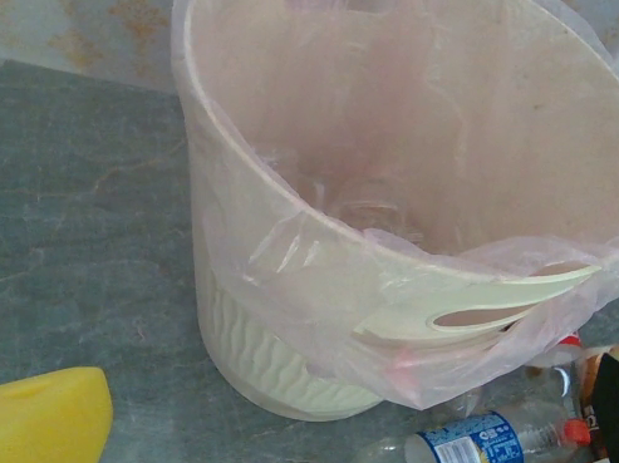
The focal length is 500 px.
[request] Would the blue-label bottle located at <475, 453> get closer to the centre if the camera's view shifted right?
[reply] yes
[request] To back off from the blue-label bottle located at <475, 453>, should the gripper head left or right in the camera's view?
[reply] left
